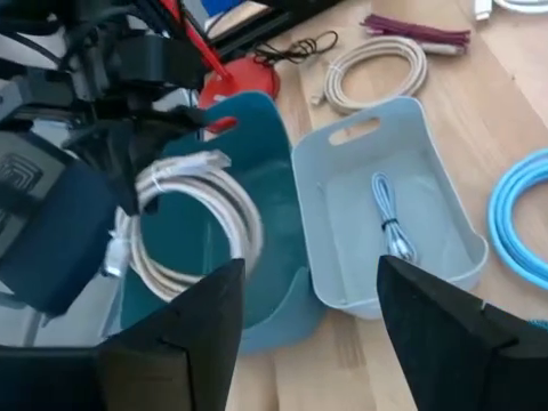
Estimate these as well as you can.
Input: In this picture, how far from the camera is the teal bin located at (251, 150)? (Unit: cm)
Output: Close to 49.3 cm.
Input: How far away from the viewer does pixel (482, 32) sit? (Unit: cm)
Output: Maybe 46.6 cm.
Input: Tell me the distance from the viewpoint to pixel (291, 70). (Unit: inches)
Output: 23.9 in, roughly.
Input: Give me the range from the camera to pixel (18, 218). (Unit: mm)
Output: Maybe 1329 mm.
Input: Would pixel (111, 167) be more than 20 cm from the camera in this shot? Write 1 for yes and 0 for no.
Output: 1
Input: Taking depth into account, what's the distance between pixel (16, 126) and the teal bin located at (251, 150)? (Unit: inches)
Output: Roughly 10.9 in.
